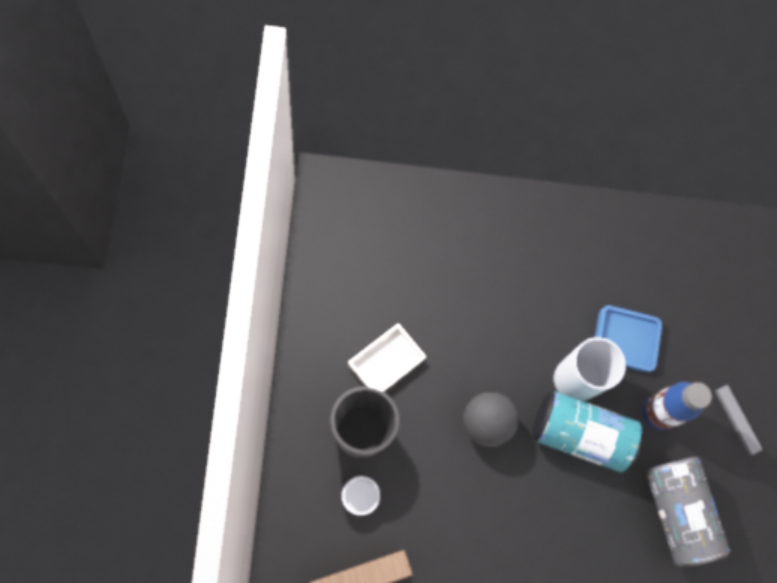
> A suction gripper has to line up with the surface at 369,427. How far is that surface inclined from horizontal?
0°.
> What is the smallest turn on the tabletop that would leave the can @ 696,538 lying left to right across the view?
76°.
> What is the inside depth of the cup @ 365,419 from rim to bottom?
3.1 in.
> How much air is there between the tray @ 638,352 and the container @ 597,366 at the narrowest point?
0.3 in.
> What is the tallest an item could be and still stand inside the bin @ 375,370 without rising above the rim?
0.7 in.
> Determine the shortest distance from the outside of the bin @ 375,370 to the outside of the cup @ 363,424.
0.4 in.
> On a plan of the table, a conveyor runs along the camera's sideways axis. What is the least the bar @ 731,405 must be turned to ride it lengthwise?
66°.
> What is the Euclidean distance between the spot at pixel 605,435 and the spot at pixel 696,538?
6.3 in.
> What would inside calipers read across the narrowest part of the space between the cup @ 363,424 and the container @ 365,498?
1.0 in.
